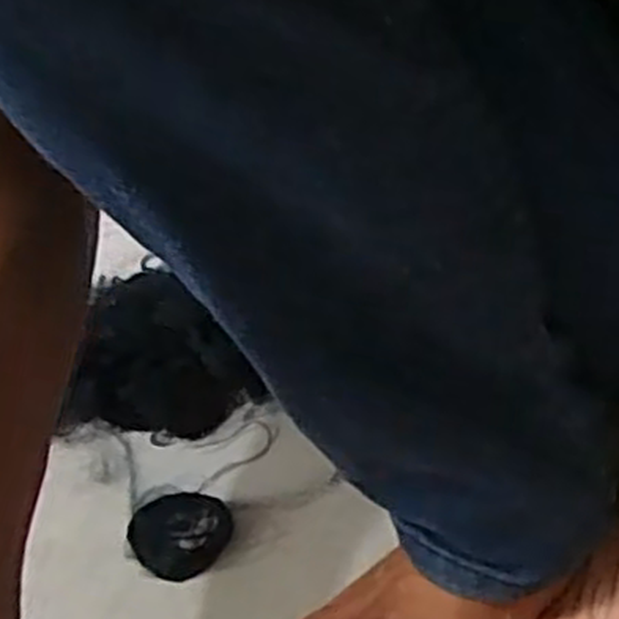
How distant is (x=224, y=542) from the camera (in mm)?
468

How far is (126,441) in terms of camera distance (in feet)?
1.79

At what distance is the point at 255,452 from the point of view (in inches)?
20.64

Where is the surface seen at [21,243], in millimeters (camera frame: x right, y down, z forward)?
(-108, -24, 365)

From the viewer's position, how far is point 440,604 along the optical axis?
35.9cm

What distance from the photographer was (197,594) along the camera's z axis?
45.1cm

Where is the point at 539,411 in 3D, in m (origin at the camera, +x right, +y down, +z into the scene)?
(0.087, 0.039, 0.345)

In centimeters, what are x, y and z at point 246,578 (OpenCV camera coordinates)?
(-3.0, 13.1, 45.3)

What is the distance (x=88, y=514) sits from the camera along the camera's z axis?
506 mm

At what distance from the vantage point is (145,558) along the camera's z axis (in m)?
0.46

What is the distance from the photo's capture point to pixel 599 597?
36.4 cm

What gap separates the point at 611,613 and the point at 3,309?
0.841 ft

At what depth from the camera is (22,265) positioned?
0.36 meters
